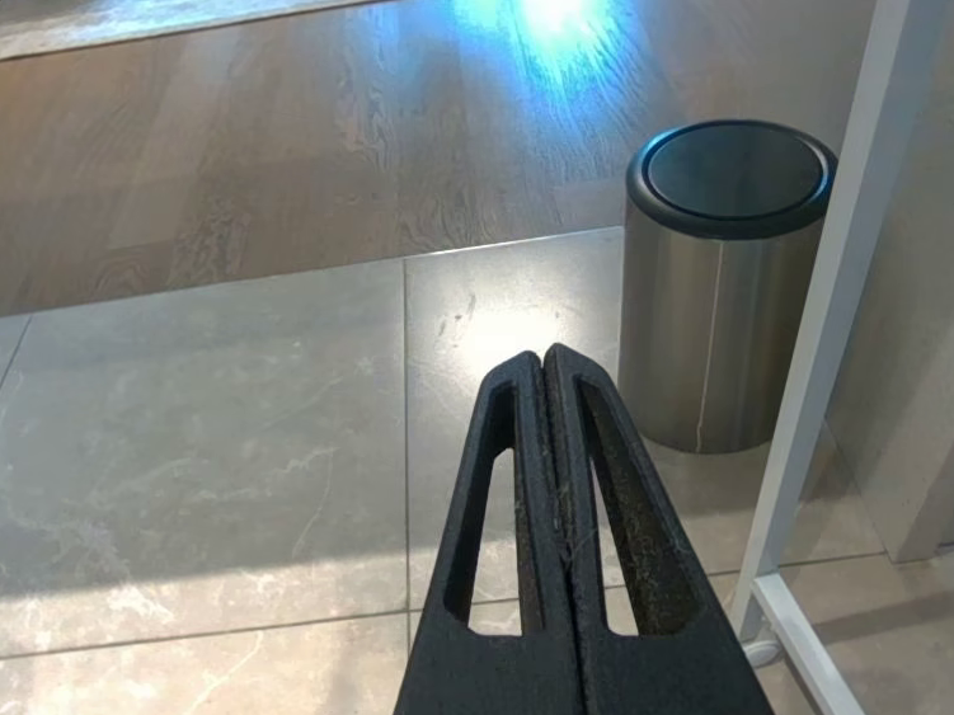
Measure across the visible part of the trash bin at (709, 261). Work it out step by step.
Real span ≈ 35.7 cm
Endpoints: (667, 445), (743, 121)
Span in the image = √((743 − 667)² + (445 − 121)²) = 333 px
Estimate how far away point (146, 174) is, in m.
1.475
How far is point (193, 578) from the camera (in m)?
0.906
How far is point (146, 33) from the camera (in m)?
1.886
